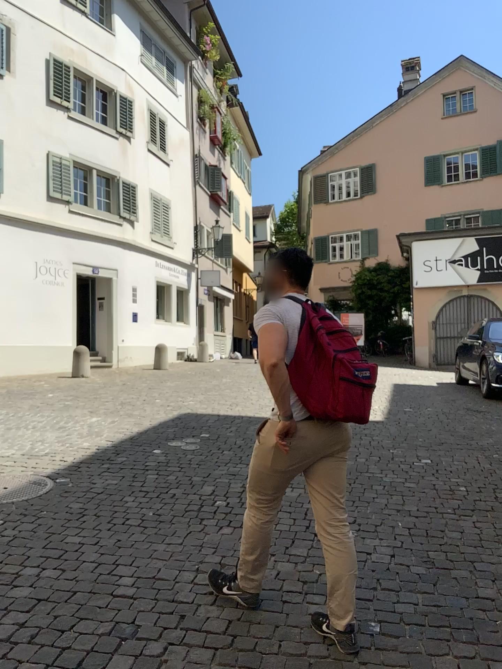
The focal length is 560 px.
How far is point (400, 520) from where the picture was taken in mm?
3754

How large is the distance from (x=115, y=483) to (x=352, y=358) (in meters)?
2.87

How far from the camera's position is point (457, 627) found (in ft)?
8.21

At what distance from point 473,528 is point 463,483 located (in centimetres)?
92

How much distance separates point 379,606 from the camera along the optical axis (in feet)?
8.79

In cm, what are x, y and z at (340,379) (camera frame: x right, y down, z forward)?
(36, 19, 229)

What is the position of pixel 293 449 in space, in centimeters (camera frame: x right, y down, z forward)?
(17, 50, 239)

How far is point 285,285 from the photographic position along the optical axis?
8.11ft

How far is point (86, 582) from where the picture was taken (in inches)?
115

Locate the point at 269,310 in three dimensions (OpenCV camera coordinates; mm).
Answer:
(75, -93, 2416)

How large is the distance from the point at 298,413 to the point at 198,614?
112 cm

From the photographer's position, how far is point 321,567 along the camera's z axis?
3137 mm

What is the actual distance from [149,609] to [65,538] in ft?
3.45

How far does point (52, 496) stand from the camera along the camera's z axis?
421cm

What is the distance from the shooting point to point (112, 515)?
3.85 meters

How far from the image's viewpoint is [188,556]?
10.6 feet
